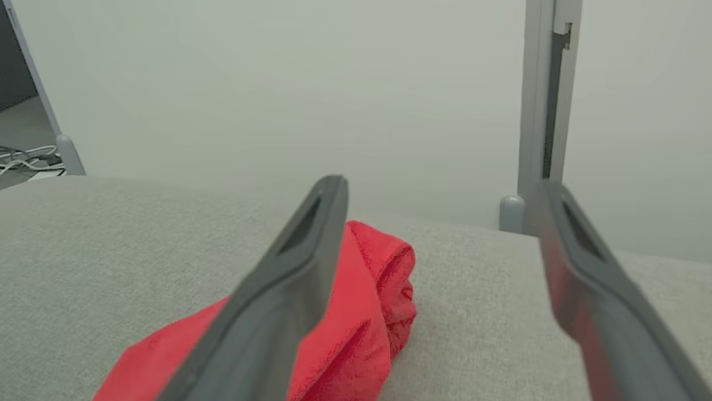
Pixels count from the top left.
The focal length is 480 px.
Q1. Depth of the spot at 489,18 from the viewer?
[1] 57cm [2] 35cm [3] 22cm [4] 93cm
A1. [1]

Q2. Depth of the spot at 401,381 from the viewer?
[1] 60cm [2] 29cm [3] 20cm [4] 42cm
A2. [2]

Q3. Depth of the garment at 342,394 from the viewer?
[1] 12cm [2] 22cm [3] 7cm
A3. [2]

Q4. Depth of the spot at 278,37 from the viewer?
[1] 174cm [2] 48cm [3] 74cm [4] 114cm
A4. [3]

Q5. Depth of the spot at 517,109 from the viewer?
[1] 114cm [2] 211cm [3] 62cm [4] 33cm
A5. [3]

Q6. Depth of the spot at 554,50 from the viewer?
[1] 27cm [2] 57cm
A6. [2]

